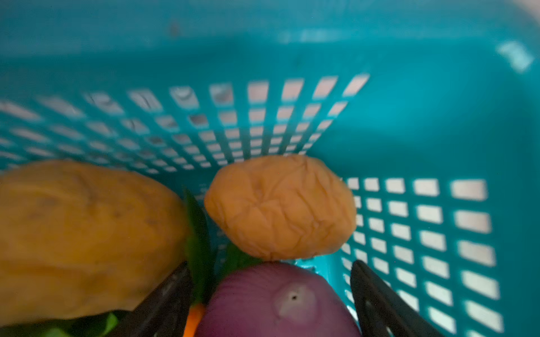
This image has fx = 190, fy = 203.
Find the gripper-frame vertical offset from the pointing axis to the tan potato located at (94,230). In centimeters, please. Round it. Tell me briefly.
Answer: Approximately 4 cm up.
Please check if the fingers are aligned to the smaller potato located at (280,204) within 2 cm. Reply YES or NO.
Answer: NO.
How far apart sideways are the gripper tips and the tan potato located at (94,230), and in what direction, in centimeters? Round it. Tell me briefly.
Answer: Probably 6 cm left.
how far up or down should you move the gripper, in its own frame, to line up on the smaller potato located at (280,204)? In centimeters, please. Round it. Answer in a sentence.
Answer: Move 4 cm up.
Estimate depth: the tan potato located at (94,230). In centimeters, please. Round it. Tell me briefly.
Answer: Maybe 7 cm.
